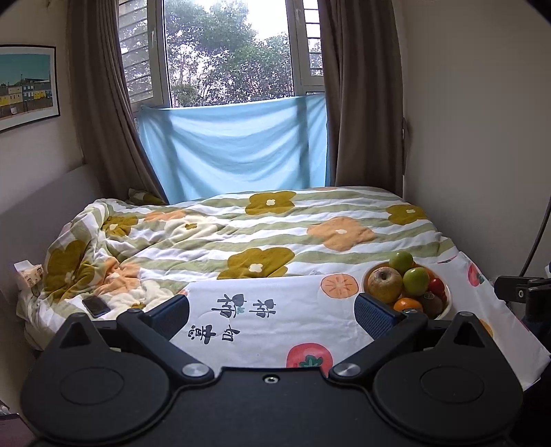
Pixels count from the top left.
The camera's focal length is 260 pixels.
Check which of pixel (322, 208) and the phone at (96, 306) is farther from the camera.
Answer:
pixel (322, 208)
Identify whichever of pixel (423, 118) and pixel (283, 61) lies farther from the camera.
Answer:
pixel (283, 61)
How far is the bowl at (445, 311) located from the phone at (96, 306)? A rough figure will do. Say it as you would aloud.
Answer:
four feet
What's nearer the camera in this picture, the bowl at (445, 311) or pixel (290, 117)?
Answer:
the bowl at (445, 311)
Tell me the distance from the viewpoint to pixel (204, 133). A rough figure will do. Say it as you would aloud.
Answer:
five feet
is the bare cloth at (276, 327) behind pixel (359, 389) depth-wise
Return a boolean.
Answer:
true
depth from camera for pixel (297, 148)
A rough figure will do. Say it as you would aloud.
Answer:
six feet
